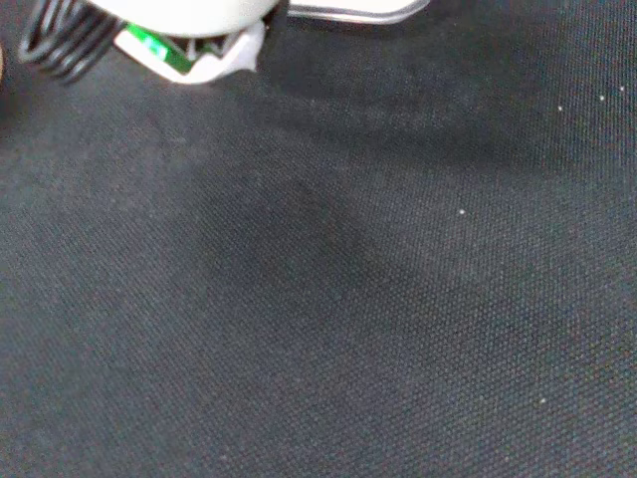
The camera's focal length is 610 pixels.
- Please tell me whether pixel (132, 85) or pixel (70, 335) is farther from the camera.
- Pixel (132, 85)
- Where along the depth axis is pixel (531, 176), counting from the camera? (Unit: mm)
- 120 mm
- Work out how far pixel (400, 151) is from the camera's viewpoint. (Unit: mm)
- 127 mm
